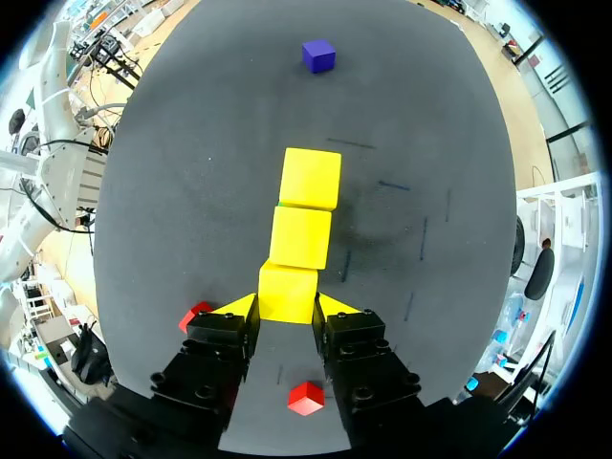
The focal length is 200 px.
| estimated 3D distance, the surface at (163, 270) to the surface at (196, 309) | 7.0 cm |
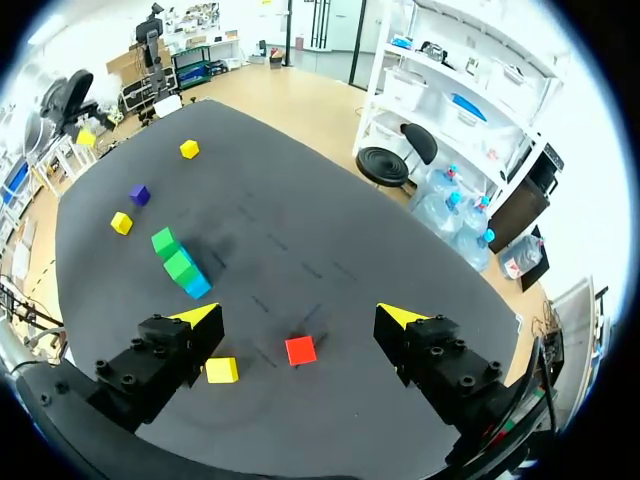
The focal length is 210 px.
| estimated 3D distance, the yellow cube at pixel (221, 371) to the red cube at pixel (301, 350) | 9.5 cm |
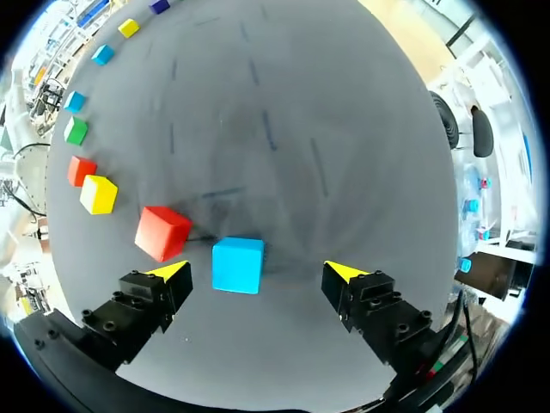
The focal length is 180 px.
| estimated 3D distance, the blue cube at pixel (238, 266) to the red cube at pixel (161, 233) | 5.7 cm |
